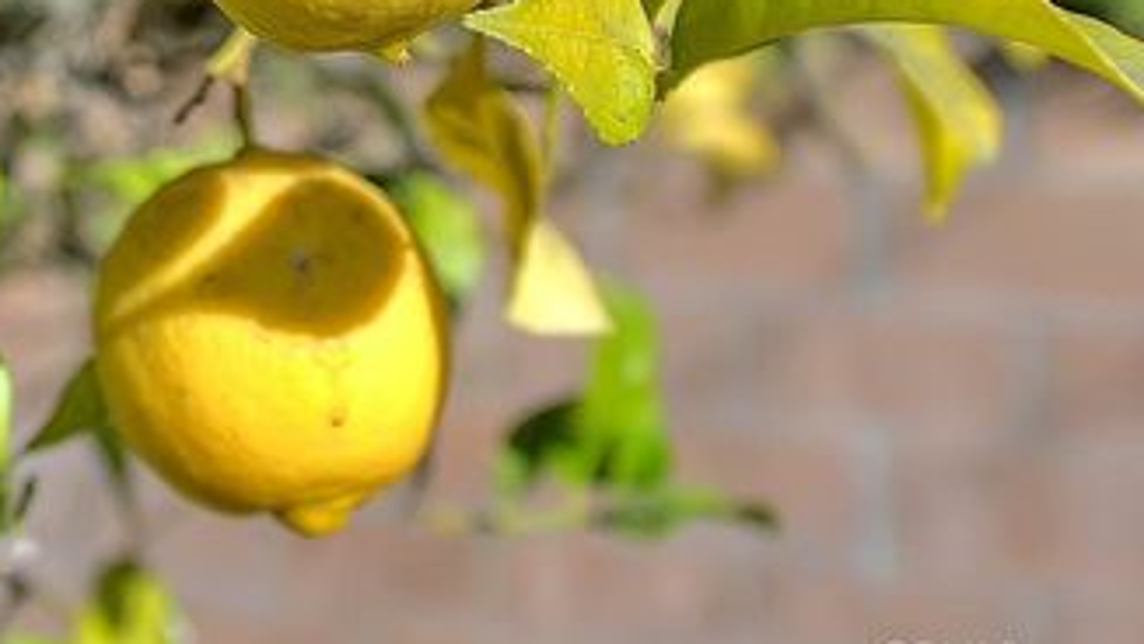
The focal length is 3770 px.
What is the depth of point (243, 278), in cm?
76.8
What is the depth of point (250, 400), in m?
0.764
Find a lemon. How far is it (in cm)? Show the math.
Pixel: (271, 337)
Opposite edges: (190, 173), (355, 505)
Apparent size = √((355 − 190)² + (505 − 173)²) = 371 px
Actual size ≈ 7.6 cm
Distance = focal length × actual size ÷ apparent size = 3770 × 7.6 ÷ 371 = 77.2 cm
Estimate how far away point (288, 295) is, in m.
0.770
